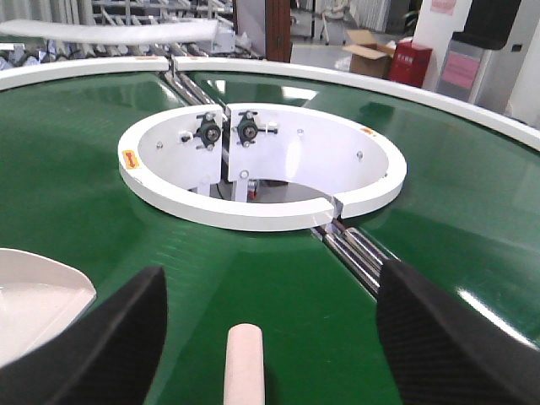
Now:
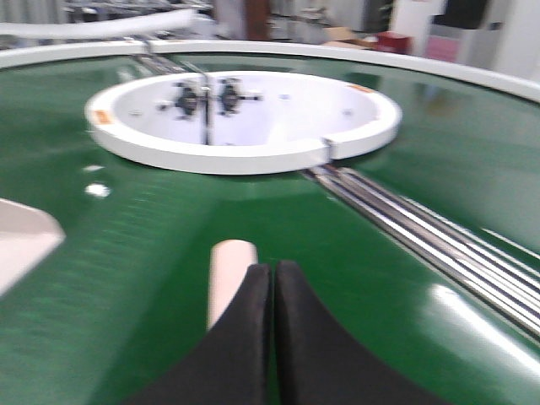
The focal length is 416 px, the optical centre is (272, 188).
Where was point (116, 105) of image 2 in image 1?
[143, 143]
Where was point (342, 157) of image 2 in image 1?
[350, 216]
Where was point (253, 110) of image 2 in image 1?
[270, 142]
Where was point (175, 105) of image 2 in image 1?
[196, 135]
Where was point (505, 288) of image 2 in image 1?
hidden
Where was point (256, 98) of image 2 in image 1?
[273, 131]
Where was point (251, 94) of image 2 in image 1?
[269, 127]
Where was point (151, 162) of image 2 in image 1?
[174, 212]
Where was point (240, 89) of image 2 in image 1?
[258, 121]
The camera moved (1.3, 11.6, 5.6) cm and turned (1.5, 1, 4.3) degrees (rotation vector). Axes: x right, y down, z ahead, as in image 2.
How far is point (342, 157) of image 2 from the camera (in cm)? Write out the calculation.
Same point in image 1: (350, 216)
Lens distortion: small
Corrected for the turn = (350, 216) rotated by (-1.5, -1, -4.3) degrees = (345, 221)
Disparity in y = 221 − 157 = 64 px
Pixels from centre = 221 − 188 = 33 px
Depth = (focal length × move down − pixels from centre × move ahead) ÷ disparity = (416 × 11.6 − 33 × 5.6) ÷ 64 = (4825.6 − 184.8) ÷ 64 = 4640.8 ÷ 64 = 72.5 cm
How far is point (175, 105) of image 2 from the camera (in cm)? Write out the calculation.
Same point in image 1: (196, 135)
Lens distortion: small
Corrected for the turn = (196, 135) rotated by (-1.5, -1, -4.3) degrees = (185, 152)
Disparity in y = 152 − 105 = 47 px
Pixels from centre = 152 − 188 = -36 px
Depth = (focal length × move down − pixels from centre × move ahead) ÷ disparity = (416 × 11.6 − (-36) × 5.6) ÷ 47 = (4825.6 − (-201.6)) ÷ 47 = 5027.2 ÷ 47 = 107.0 cm
